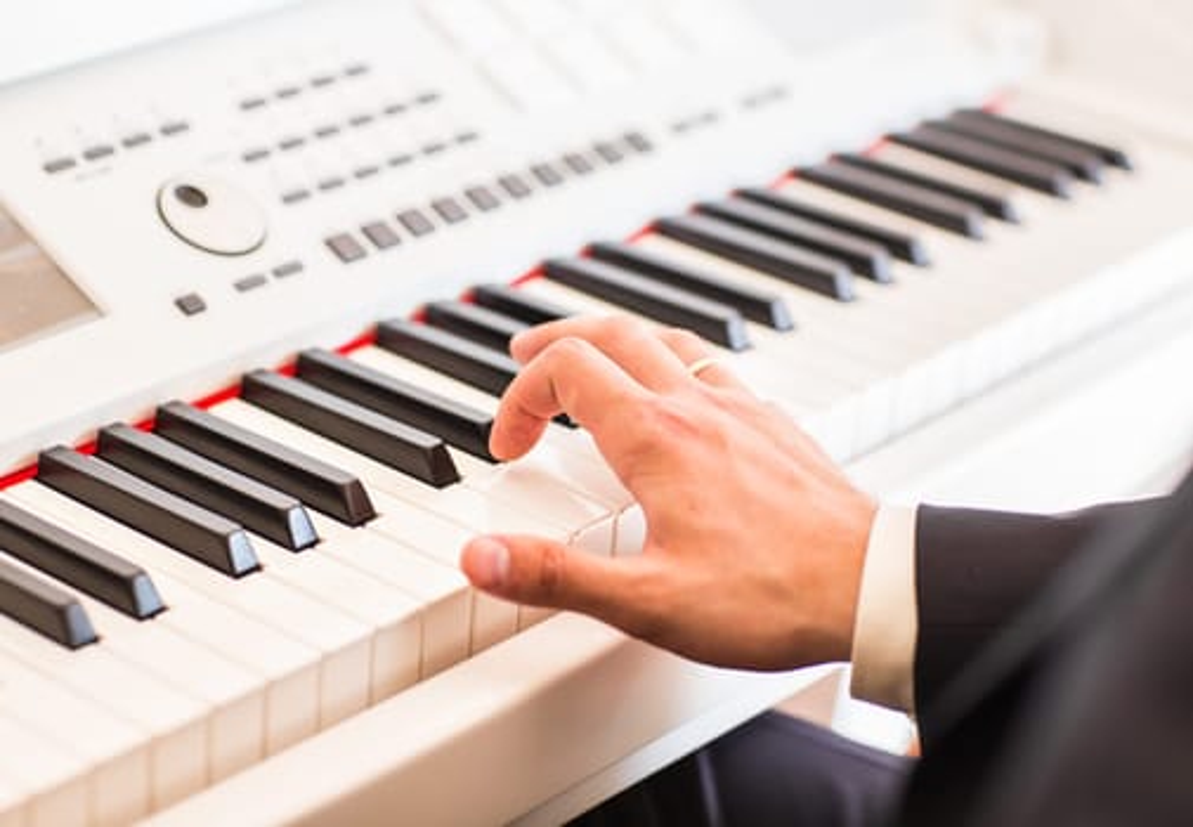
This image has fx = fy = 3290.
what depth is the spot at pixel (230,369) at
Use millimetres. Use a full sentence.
From the lens, the spot at pixel (230,369) is about 1138 millimeters away.
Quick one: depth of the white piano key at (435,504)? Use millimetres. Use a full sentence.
Measured from the camera, the white piano key at (435,504) is 1073 millimeters away.
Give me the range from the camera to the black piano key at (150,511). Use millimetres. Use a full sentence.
In this image, the depth of the black piano key at (150,511) is roughly 1036 millimeters.
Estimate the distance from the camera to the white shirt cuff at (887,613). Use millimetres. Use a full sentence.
The depth of the white shirt cuff at (887,613) is 1036 millimeters.
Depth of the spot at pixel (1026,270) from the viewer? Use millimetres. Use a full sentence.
The distance between the lens and the spot at pixel (1026,270) is 1339 millimeters.
